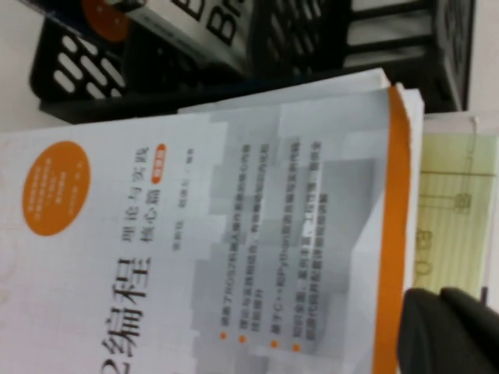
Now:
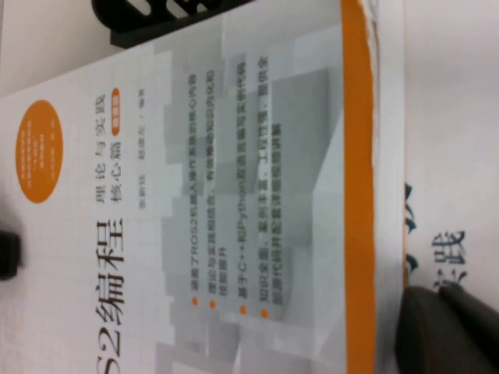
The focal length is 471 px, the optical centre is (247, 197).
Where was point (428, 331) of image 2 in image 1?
on the gripper
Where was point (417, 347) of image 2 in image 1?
on the gripper
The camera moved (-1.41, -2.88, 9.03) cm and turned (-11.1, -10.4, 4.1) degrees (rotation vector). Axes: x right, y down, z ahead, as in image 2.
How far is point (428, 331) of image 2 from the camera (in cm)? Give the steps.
Match in image 1: it moves with the camera, so can't triangulate
Depth by eye: about 9.3 cm
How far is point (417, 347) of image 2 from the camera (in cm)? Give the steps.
Match in image 1: it moves with the camera, so can't triangulate
Depth by eye: about 9.8 cm
